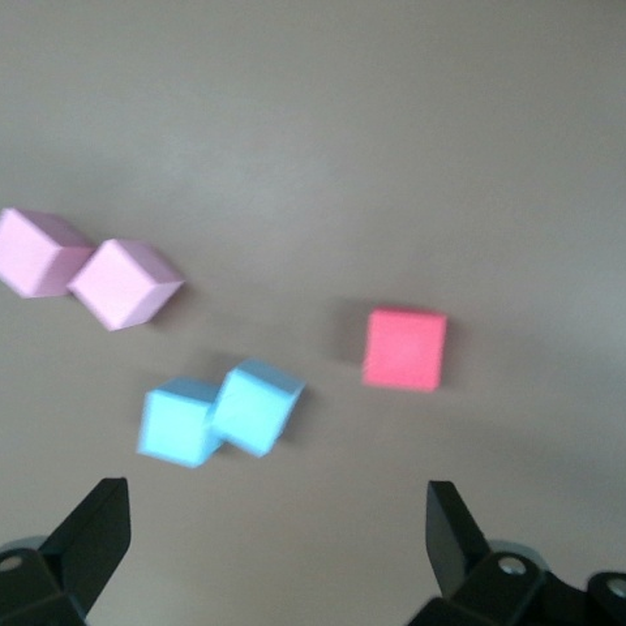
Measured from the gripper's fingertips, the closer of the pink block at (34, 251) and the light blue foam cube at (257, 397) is the light blue foam cube.
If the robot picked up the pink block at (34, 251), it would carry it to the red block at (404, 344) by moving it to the right in the frame.
